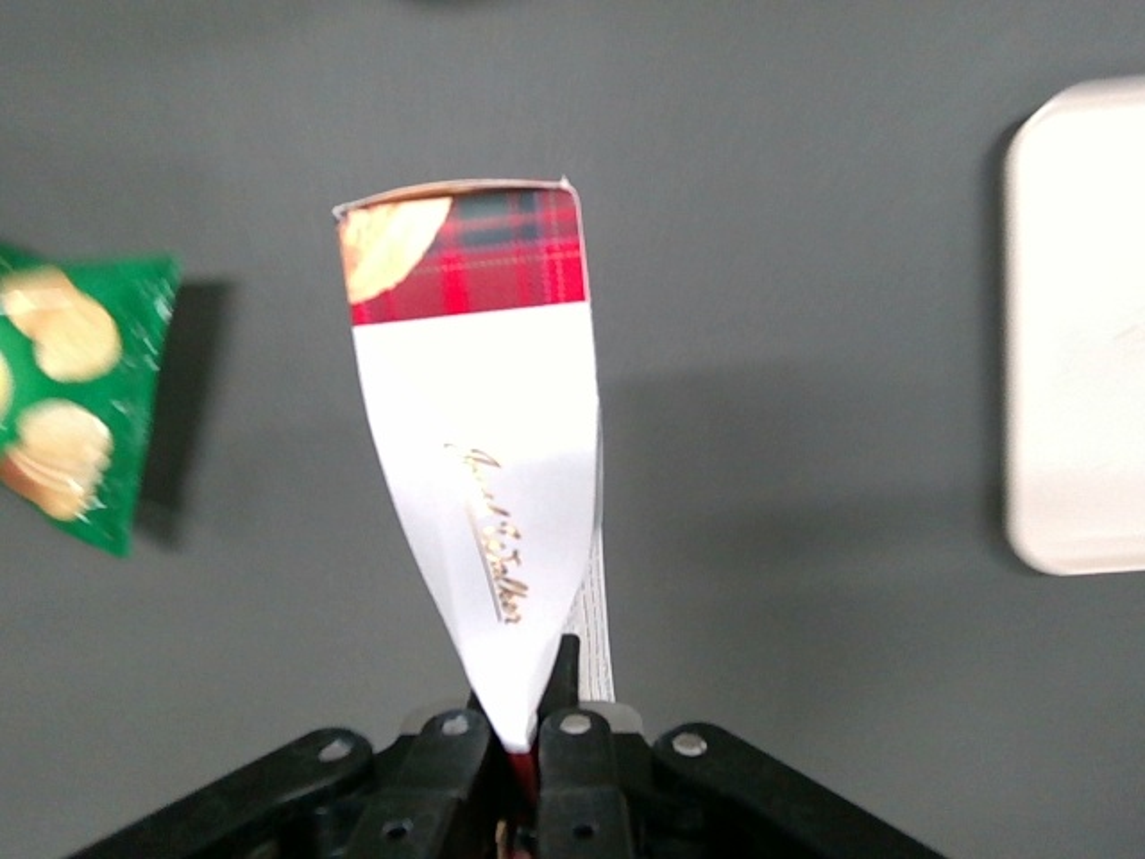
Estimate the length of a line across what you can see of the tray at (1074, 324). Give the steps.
True span ≈ 26.4 cm
Opposite edges: (1072, 86), (1072, 575)
Apparent span = 575 - 86 = 489 px
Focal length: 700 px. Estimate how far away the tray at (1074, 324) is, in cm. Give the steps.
Depth = focal length · true span / apparent span = 700 · 26.4 / 489 = 37.8 cm
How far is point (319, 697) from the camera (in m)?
0.428
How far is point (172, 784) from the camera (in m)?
0.432
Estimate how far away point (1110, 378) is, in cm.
37.5
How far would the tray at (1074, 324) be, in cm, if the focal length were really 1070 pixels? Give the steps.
Depth = focal length · true span / apparent span = 1070 · 26.4 / 489 = 57.8 cm
